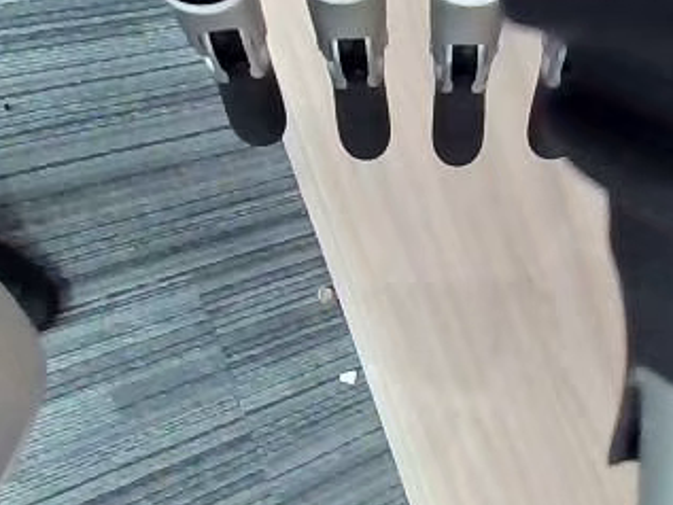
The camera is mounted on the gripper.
Q1. How much farther away does the point at <491, 325> sit than the point at <353, 62>?
A1. 419 millimetres

Q2. Depth check: which is nearer the camera, the point at <266, 448> or the point at <217, 32>?
A2. The point at <217, 32>

Q3. depth from camera for the point at <294, 308>
A3. 620 millimetres

Q4. From where this photo was taken, how far away is the point at <58, 43>?
A4. 597 millimetres

Q5. Give me the depth of the point at <499, 283>.
A5. 597 millimetres

Q6. Kindly provide the distance between the point at <217, 32> and the point at <491, 325>.
A6. 493 millimetres

Q7. Now find how far the point at <353, 62> is from the point at <58, 43>.
A7. 502 millimetres

